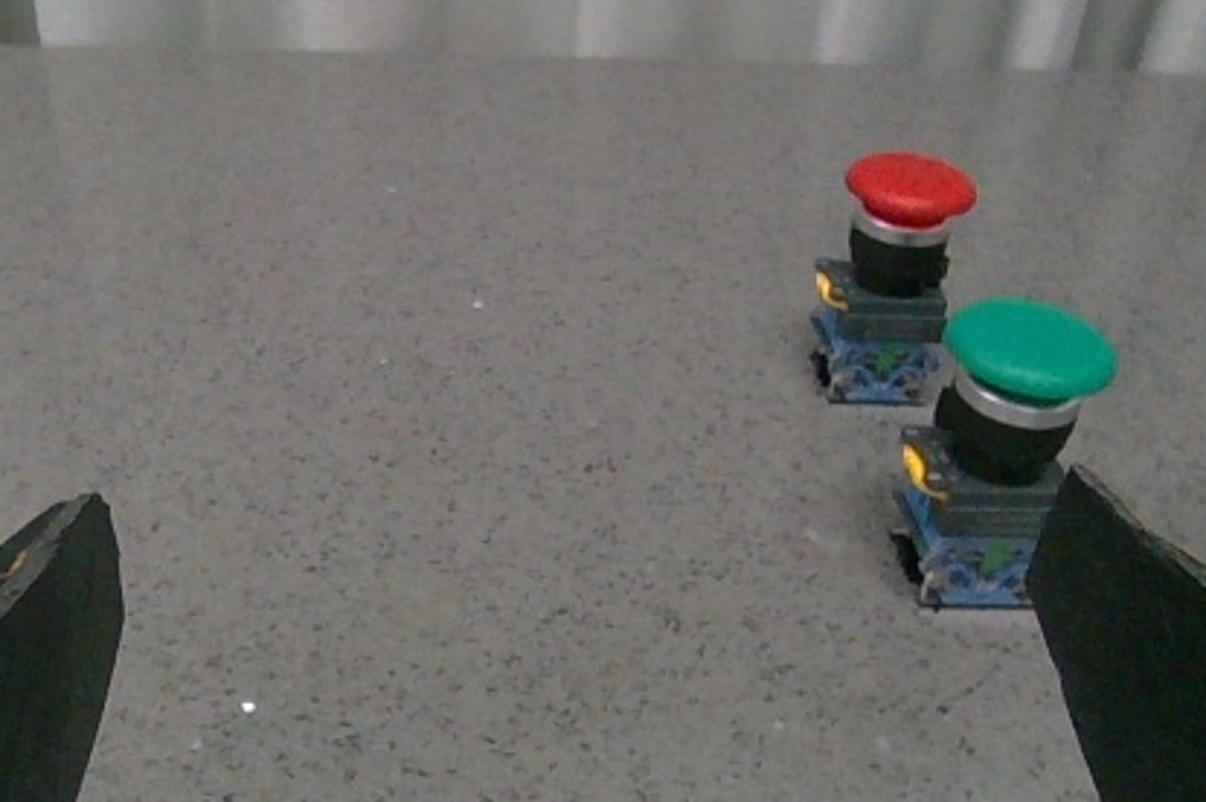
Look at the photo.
the red-capped push-button at pixel (908, 190) breadth	3.6 cm
more distant: the red-capped push-button at pixel (908, 190) or the green-capped push-button at pixel (1030, 350)	The red-capped push-button
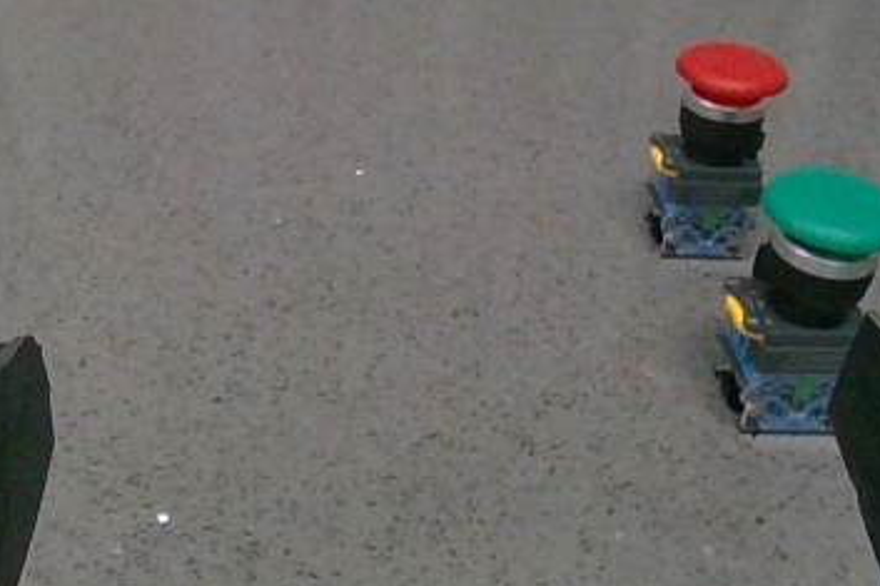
more distant: the red-capped push-button at pixel (726, 73) or the green-capped push-button at pixel (838, 213)	The red-capped push-button
